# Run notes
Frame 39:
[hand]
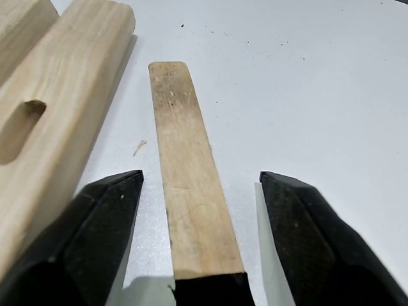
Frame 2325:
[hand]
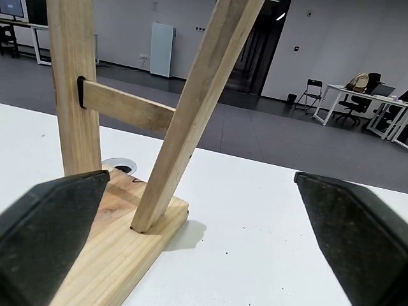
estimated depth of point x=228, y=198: 304 mm.
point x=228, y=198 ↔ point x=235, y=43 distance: 221 mm.
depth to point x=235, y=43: 131 mm.
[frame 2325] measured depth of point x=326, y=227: 73 mm.
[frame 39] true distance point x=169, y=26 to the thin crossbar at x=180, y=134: 117 mm.
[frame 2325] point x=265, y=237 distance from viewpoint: 249 mm.
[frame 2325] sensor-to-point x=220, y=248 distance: 222 mm.
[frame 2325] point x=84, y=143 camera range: 228 mm.
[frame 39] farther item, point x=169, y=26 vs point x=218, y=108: Point x=169, y=26.
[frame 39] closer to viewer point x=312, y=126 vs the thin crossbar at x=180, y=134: The thin crossbar at x=180, y=134.
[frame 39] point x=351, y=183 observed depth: 112 mm.
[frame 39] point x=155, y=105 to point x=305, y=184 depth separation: 36 mm.
